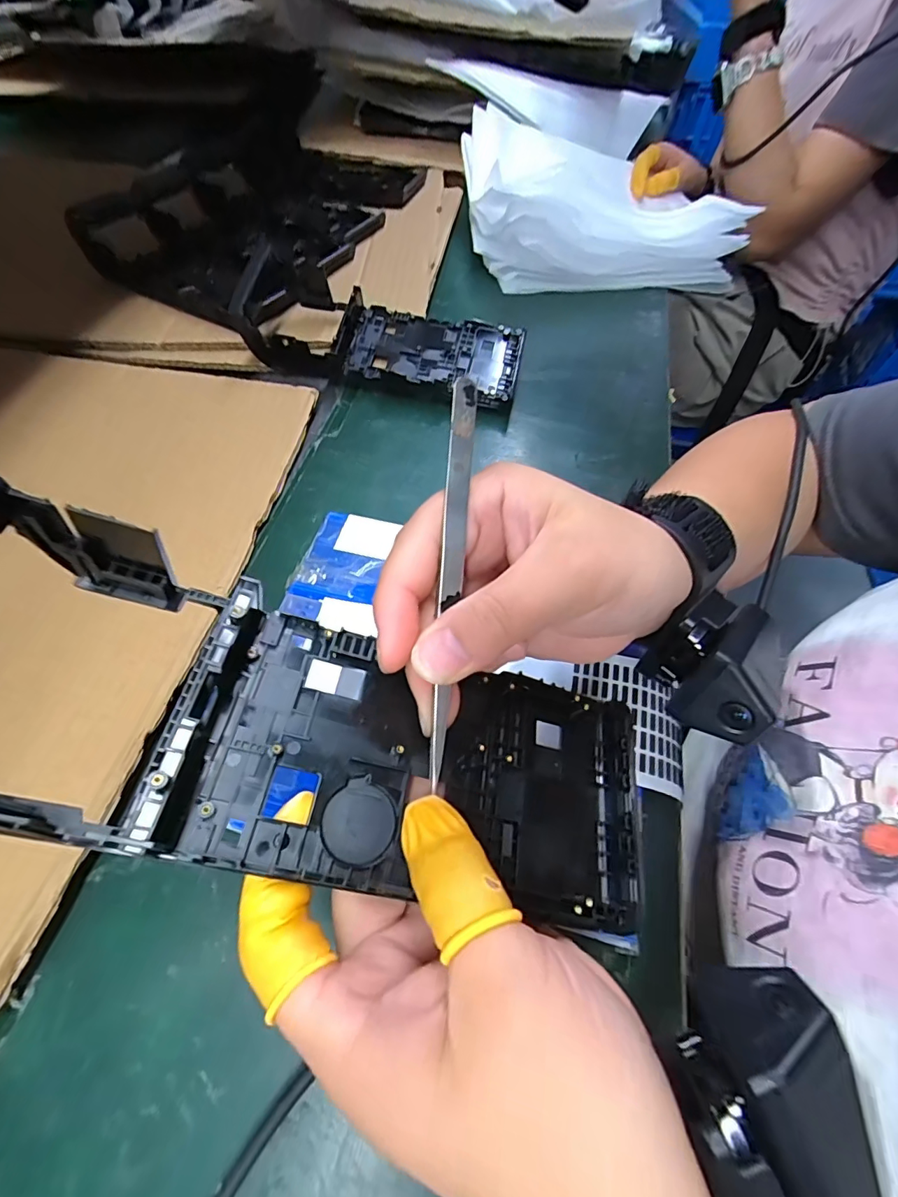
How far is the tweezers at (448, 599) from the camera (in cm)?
15.3
